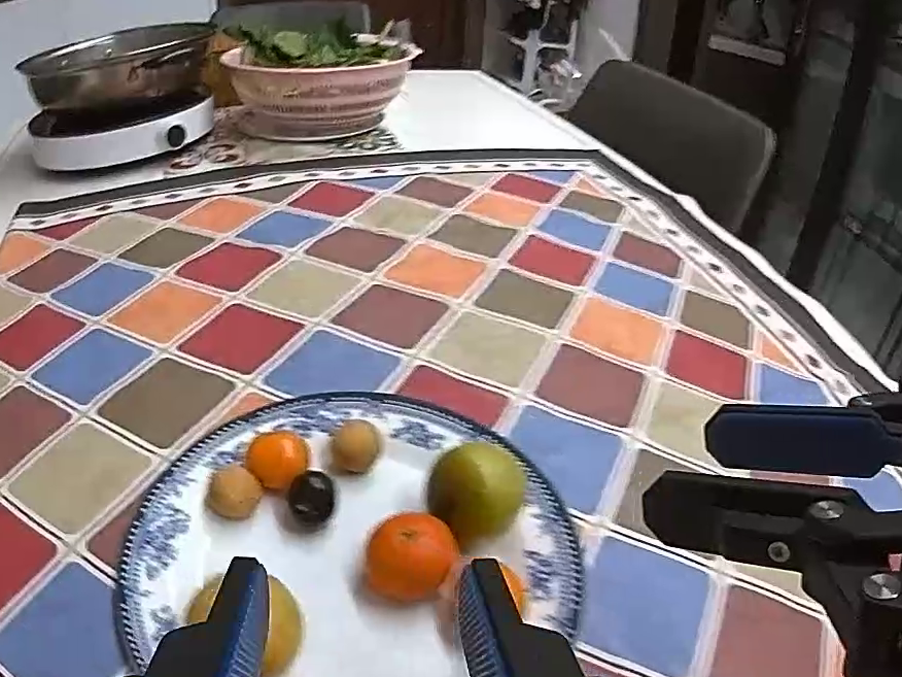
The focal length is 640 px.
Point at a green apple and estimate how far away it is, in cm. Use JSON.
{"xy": [477, 489], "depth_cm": 28.1}
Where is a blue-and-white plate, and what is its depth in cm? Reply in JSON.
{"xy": [164, 540], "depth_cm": 29.7}
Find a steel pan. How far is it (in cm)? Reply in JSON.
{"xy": [110, 75], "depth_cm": 61.1}
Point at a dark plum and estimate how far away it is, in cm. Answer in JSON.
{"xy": [311, 499], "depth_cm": 30.4}
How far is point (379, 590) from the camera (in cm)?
28.8
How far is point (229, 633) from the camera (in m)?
0.10
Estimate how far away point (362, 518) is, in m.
0.32
